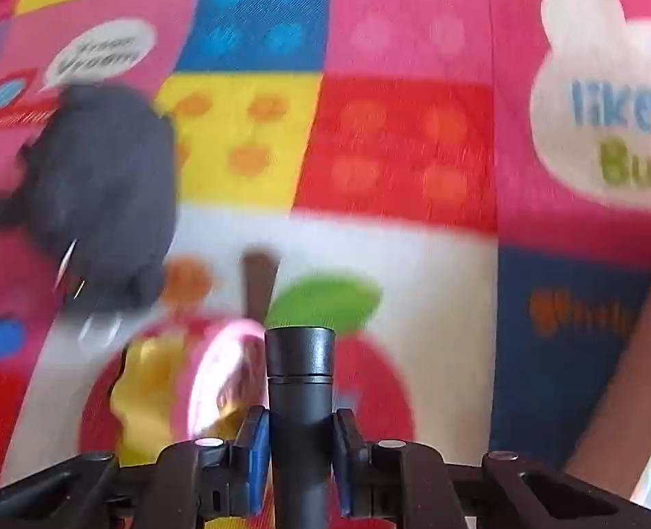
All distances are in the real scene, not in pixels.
Prompt: How far do you reckon the spot at pixel (362, 300) is from the spot at pixel (288, 73)?
Response: 14.9 centimeters

Prompt: What is the distance between the camera and the spot at pixel (352, 33)?
Response: 28.1 centimeters

Prompt: Is the spot at pixel (288, 73) nearer the camera than the spot at pixel (29, 397), or is it the reverse?
Response: The spot at pixel (29, 397)

Prompt: What's the camera's distance to the spot at pixel (362, 300)?
Response: 21.2 centimeters

Prompt: How far into the scene is the spot at pixel (545, 54), counting from the camera?
Response: 24.3 centimeters

Prompt: Kindly provide the distance between the spot at pixel (545, 54) and the spot at pixel (400, 19).
Response: 8.5 centimeters

Prompt: How far is the spot at pixel (506, 103) to the spot at pixel (352, 33)?
Response: 9.8 centimeters

